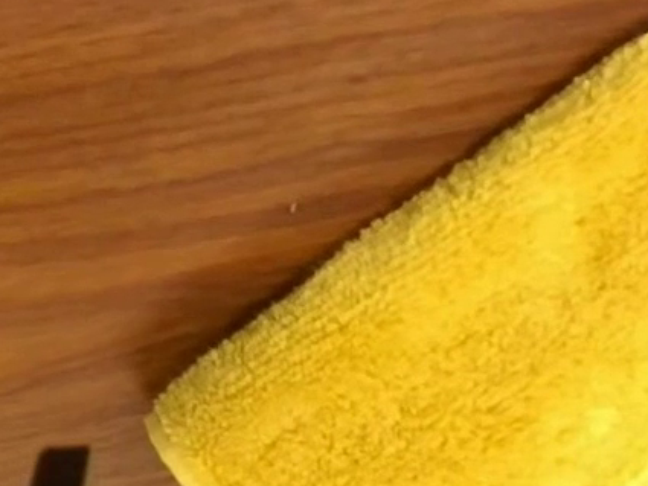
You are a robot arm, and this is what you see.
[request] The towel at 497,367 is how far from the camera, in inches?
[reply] about 12.4 in
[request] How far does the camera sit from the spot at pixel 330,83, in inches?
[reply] about 11.5 in
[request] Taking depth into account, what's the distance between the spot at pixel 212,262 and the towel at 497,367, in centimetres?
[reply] about 8.5 cm
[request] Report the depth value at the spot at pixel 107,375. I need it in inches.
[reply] about 11.9 in
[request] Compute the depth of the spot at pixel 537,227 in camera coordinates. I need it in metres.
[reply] about 0.306 m
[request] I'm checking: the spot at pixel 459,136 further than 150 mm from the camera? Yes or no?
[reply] yes
